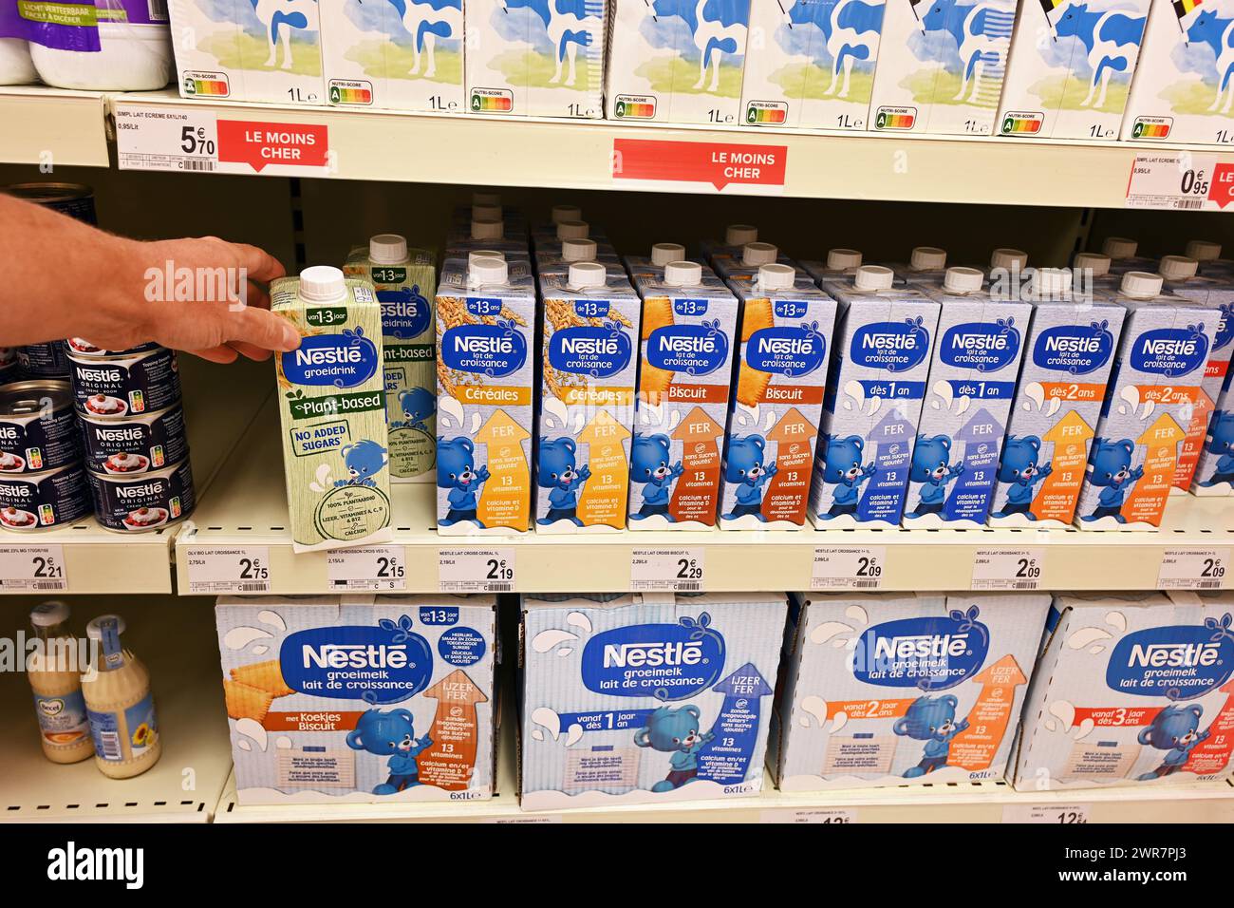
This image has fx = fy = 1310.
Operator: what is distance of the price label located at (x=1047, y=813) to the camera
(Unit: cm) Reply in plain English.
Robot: The depth is 116.8 cm.
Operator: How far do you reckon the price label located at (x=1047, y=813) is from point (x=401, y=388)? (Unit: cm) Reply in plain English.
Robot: Roughly 68.1 cm.
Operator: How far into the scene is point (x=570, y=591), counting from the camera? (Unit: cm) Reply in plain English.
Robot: Somewhere near 104.2 cm.
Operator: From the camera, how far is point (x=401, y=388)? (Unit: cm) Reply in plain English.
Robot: Depth: 105.4 cm.
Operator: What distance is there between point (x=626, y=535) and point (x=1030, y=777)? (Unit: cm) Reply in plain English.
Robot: Best guess: 44.3 cm.
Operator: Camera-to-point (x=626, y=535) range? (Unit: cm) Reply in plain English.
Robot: Around 104.3 cm.
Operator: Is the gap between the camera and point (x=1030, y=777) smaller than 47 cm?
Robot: No
